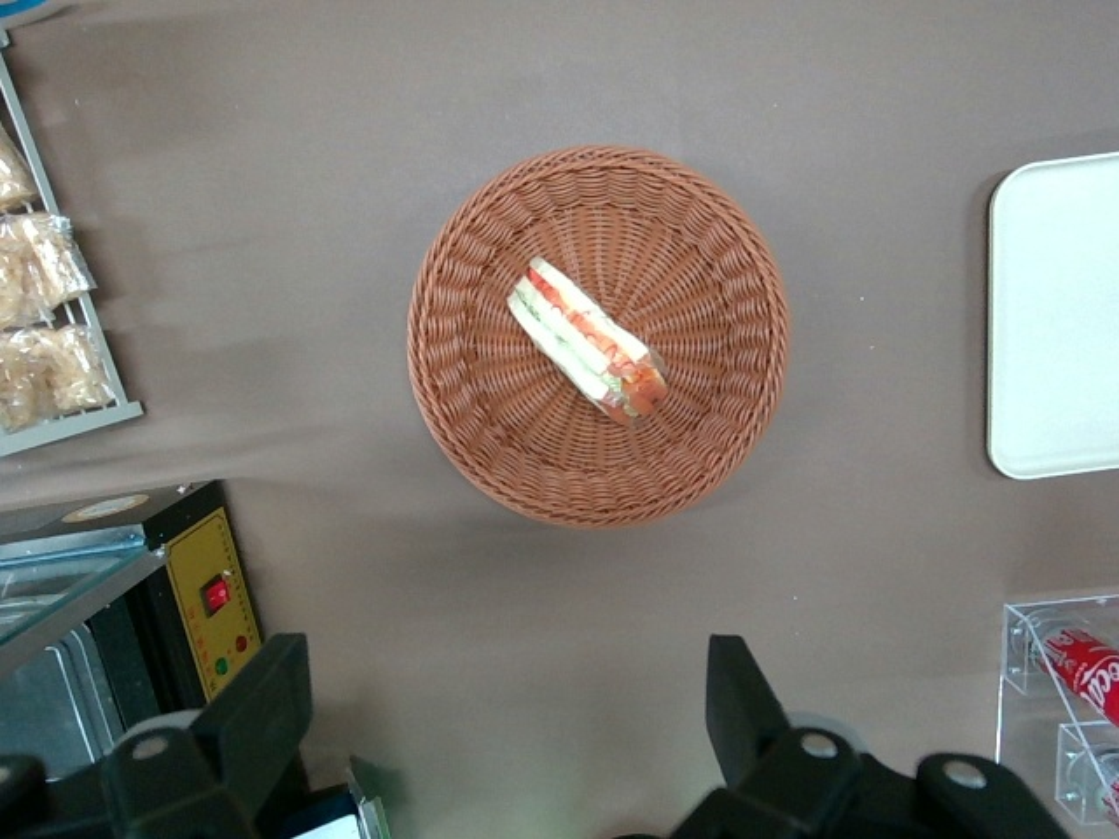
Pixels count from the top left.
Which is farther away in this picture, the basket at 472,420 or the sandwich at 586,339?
The basket.
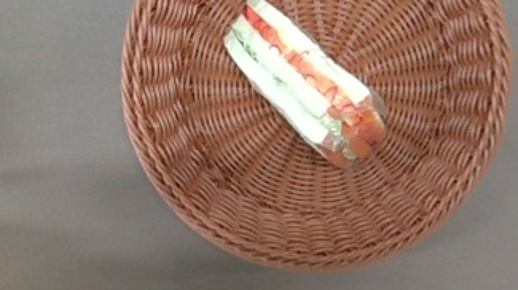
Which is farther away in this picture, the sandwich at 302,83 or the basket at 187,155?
The basket.
